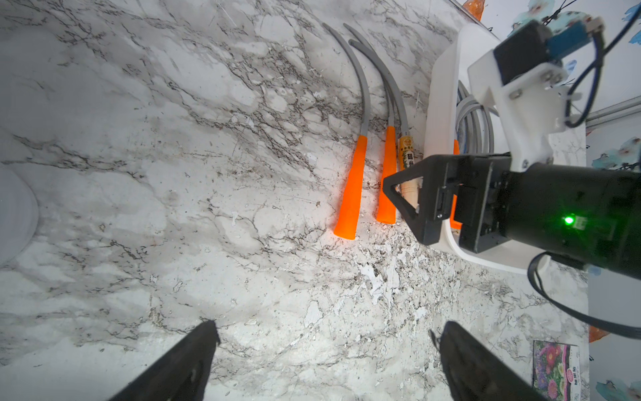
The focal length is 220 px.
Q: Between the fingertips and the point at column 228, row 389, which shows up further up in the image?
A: In the image, the fingertips appear further up.
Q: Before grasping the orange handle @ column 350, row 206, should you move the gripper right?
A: yes
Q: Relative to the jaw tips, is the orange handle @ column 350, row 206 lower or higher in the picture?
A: In the picture, the orange handle @ column 350, row 206 appears higher than the jaw tips.
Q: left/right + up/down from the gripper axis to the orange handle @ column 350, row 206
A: You'd move 37 mm to the right and 51 mm down.
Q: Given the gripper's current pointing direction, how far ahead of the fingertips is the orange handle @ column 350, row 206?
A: 205 mm in the pointing direction.
